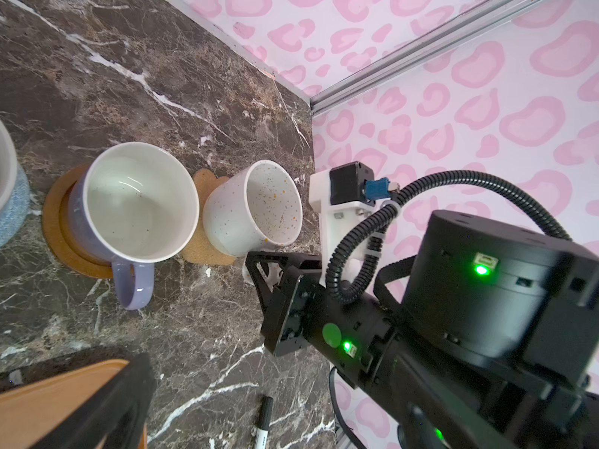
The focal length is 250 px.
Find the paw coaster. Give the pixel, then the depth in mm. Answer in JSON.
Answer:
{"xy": [204, 249], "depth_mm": 315}

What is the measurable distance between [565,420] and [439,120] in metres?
0.503

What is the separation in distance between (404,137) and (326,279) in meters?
0.476

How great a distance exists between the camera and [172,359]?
0.897 ft

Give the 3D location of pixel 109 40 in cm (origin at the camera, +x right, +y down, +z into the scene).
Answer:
(-21.0, -19.0, 25.4)

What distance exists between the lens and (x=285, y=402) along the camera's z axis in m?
0.418

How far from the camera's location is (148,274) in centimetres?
18.7

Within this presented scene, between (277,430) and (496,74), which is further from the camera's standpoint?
(496,74)

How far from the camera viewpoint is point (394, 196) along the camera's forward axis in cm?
19.3

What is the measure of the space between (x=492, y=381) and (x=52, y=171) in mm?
345

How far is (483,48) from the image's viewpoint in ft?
1.577

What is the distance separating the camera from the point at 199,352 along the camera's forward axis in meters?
0.302

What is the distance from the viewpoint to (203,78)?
354 mm

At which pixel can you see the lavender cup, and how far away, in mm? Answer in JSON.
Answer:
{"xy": [137, 202], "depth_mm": 252}

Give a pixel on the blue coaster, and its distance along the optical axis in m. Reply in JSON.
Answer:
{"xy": [3, 227], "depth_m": 0.170}

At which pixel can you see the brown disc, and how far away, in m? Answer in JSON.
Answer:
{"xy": [52, 225], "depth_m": 0.192}

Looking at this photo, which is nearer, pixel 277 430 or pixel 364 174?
pixel 364 174

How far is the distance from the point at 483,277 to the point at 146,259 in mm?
204

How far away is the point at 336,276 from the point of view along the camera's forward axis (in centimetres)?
16.8

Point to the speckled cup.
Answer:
[254,206]

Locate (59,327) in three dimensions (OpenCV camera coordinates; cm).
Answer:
(-21.0, 8.4, 19.6)

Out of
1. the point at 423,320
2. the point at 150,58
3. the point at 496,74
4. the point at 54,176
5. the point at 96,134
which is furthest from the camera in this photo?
the point at 496,74
